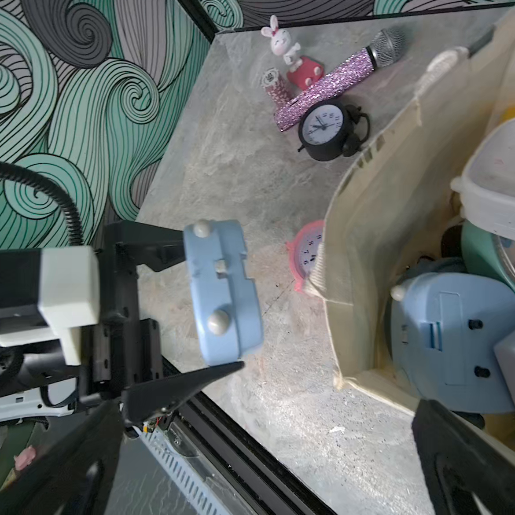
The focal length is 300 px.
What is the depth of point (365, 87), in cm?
51.9
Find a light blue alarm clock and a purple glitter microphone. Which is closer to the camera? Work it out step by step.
Light blue alarm clock: pixel (225, 281), depth ≈ 18.7 cm
Purple glitter microphone: pixel (335, 79), depth ≈ 51.8 cm
Compare the depths: 18.7 < 51.8
Closer to the camera: light blue alarm clock
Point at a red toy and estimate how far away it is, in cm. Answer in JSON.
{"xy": [306, 72], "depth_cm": 57.9}
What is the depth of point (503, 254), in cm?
23.3
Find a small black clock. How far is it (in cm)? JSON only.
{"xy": [323, 130], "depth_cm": 49.9}
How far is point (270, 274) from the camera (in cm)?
51.5
